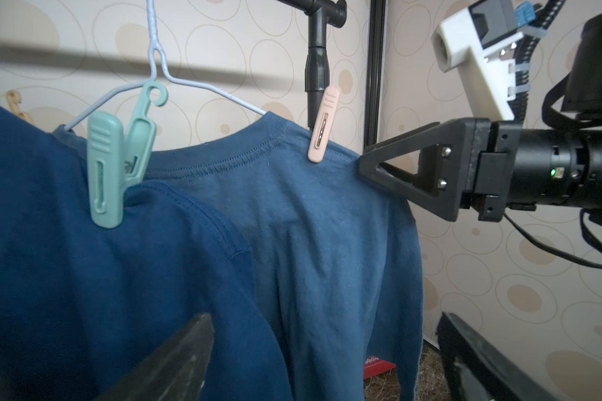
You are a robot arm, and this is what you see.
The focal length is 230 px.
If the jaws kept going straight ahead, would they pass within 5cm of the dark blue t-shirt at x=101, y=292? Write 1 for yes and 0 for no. 0
